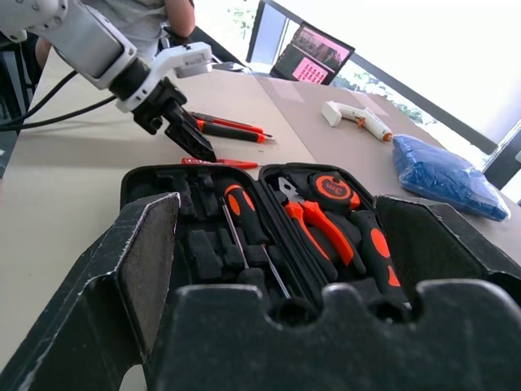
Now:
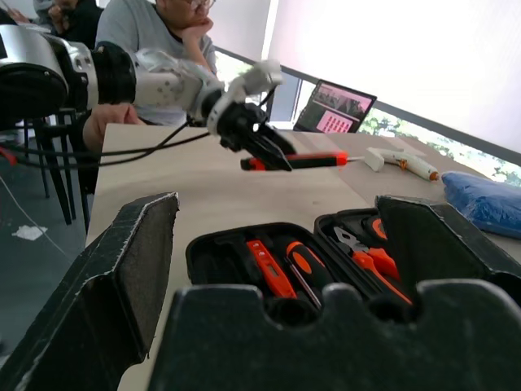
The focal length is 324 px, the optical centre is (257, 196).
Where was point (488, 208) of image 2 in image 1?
[422, 173]
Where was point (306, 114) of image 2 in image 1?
[284, 58]
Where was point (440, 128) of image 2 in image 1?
[407, 92]
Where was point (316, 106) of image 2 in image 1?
[295, 51]
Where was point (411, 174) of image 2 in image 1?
[366, 133]
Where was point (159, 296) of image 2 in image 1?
on the gripper
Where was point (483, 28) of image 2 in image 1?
out of view
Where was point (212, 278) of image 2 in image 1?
hidden
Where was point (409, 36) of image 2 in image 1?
out of view
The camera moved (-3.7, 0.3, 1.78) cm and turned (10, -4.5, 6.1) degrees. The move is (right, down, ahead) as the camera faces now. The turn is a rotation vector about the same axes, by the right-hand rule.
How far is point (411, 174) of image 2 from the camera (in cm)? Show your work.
Match in image 1: (366, 133)
Lens distortion: small
Corrected for the turn = (366, 133) rotated by (-10, 4.5, -6.1) degrees = (388, 177)
Shift in x = 388 − 411 = -23 px
Pixels from centre = 388 − 257 = 131 px
Depth = (focal length × move right − pixels from centre × move ahead) ÷ shift = (324 × (-3.7) − 131 × 1.78) ÷ (-23) = (-1198.8 − 233.18) ÷ (-23) = -1431.98 ÷ (-23) = 62.3 cm
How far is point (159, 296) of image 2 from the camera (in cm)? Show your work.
Match in image 1: it moves with the camera, so can't triangulate
Depth by eye ≈ 8.0 cm
